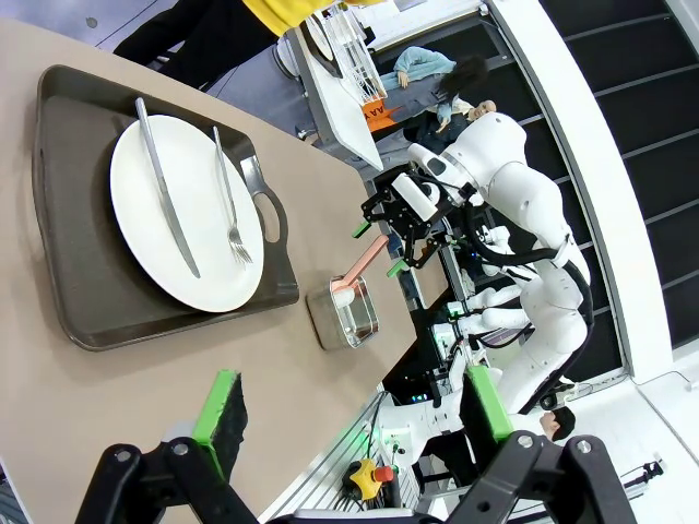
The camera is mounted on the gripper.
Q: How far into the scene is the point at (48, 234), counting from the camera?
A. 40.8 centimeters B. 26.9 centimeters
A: B. 26.9 centimeters
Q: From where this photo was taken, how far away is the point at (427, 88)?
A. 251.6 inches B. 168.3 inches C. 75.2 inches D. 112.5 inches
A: D. 112.5 inches
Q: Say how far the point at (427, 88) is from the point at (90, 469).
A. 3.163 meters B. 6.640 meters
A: A. 3.163 meters
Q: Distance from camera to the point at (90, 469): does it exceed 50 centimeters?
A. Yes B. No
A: B. No
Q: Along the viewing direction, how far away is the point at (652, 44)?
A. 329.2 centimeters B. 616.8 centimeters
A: A. 329.2 centimeters
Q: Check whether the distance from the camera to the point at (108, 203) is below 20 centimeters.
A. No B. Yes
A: A. No
